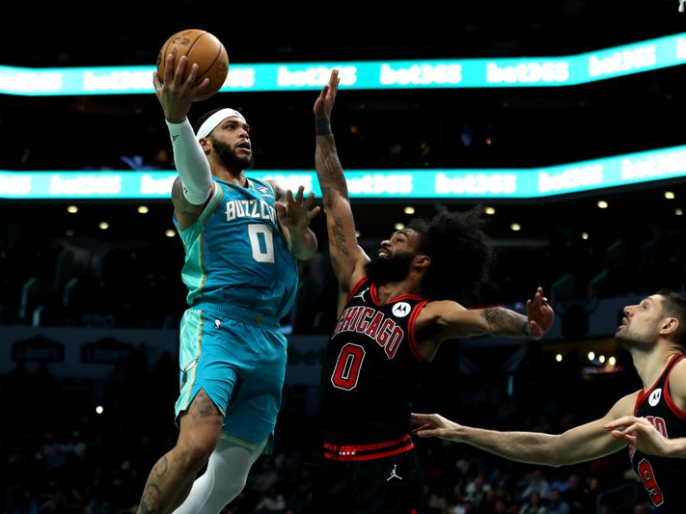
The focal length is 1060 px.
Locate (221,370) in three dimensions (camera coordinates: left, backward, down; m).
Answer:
(0.67, -5.84, 0.63)

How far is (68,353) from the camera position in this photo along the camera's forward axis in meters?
23.6

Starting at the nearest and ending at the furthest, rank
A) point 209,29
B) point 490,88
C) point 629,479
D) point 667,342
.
point 667,342, point 629,479, point 490,88, point 209,29

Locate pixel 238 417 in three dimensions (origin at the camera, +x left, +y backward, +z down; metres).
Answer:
(0.60, -6.11, 0.92)

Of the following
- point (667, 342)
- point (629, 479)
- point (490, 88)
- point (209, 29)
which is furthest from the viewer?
point (209, 29)

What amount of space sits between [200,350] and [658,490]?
260 cm

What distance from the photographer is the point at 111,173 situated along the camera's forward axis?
23.8m

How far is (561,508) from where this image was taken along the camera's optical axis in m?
14.5

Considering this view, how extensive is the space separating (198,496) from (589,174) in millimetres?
17244

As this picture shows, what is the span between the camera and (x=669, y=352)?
579 centimetres

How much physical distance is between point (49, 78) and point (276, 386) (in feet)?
64.2

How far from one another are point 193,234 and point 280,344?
2.71 ft

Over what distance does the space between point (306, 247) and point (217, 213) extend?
1.85ft

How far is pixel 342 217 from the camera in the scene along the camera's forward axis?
6.64m

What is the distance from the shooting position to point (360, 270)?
6.57 metres

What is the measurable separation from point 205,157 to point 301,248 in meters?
0.82

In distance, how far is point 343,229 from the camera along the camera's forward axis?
6618 mm

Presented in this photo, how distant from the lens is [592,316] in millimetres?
21150

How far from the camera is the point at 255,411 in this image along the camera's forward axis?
20.2ft

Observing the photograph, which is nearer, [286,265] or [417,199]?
[286,265]

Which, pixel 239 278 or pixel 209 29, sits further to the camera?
pixel 209 29

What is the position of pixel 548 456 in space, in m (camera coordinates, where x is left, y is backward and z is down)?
(-1.21, -6.23, 1.18)

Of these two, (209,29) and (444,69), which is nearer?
(444,69)
